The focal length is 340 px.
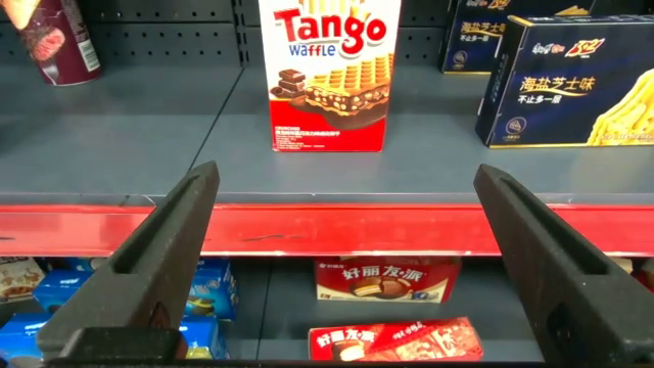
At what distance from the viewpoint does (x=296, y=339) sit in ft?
1.853

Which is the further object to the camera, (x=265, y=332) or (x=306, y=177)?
(x=265, y=332)

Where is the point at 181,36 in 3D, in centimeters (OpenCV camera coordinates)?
(-20.8, -21.0, 47.7)

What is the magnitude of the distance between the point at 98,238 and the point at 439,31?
46.0 cm

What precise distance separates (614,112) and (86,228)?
1.425ft

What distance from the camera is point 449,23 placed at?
1.351 ft

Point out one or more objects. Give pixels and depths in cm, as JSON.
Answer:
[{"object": "can", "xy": [56, 41], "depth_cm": 38.9}]

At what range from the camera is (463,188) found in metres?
0.251

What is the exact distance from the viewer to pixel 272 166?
276 millimetres

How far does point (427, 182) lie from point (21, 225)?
0.310 metres

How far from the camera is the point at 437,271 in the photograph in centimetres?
56.7

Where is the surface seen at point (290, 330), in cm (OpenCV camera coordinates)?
(-6.2, 25.8, 57.7)

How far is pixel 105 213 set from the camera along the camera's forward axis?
247mm

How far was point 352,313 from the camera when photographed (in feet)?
1.968

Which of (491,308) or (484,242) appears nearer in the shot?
(484,242)

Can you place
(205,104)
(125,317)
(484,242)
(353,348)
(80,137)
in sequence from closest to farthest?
(125,317)
(484,242)
(80,137)
(205,104)
(353,348)

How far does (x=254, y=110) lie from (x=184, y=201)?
276 millimetres

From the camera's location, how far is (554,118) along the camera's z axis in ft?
0.920
